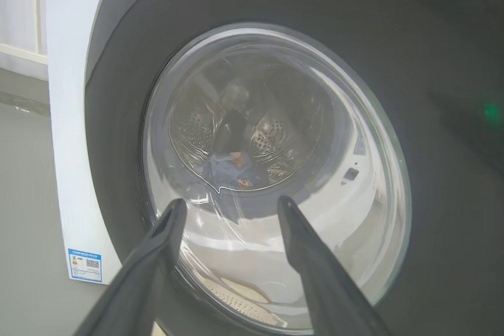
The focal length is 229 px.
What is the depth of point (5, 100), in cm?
93.1
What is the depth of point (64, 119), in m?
0.33
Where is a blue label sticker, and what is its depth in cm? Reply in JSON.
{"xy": [85, 265], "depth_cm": 48.6}
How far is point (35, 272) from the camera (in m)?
0.51
